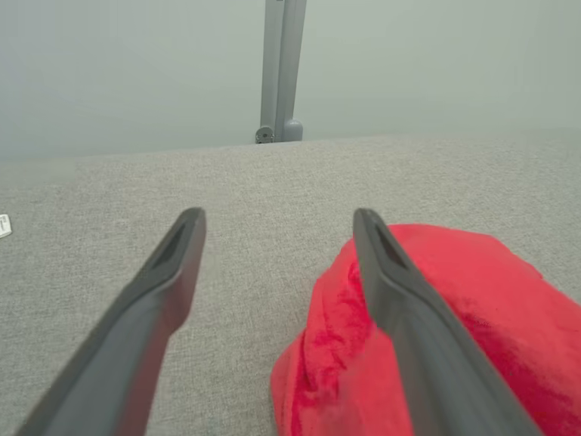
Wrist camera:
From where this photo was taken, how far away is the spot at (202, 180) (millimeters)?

~312 millimeters.

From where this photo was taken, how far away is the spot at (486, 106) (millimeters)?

~815 millimeters.

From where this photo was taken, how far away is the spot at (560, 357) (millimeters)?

~138 millimeters.

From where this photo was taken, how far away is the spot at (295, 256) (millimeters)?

~255 millimeters.

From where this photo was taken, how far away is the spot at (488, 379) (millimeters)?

~66 millimeters.

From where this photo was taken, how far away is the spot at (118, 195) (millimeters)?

~287 millimeters.

